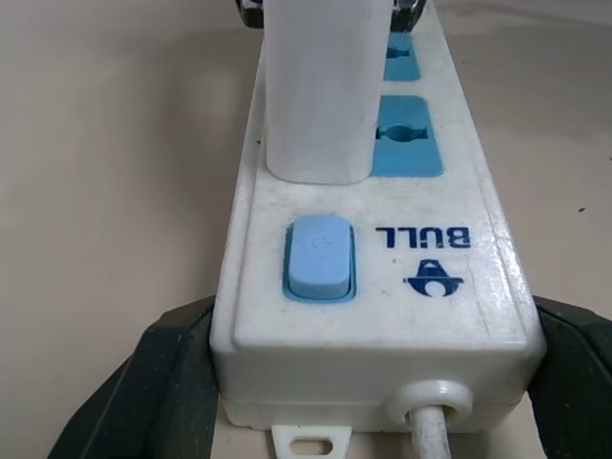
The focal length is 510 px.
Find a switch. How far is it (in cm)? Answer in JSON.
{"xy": [318, 259], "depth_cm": 9.0}
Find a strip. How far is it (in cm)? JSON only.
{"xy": [370, 281], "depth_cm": 9.2}
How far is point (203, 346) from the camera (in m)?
0.086
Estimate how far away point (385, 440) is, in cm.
10.5
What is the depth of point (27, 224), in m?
0.139
